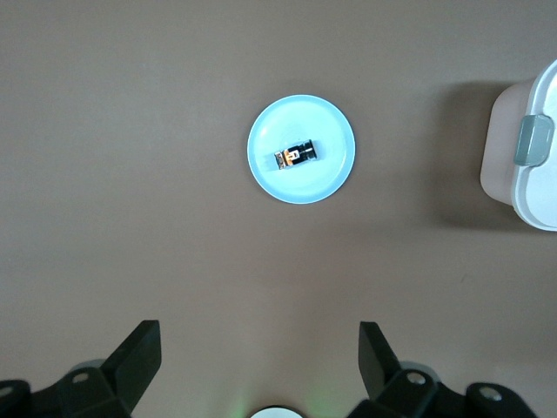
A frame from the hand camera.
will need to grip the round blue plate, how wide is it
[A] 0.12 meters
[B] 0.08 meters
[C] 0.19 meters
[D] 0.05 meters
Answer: [C] 0.19 meters
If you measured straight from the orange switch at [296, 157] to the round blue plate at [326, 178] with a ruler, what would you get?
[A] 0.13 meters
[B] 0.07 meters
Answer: [B] 0.07 meters
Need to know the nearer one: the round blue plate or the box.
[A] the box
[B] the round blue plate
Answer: [A] the box
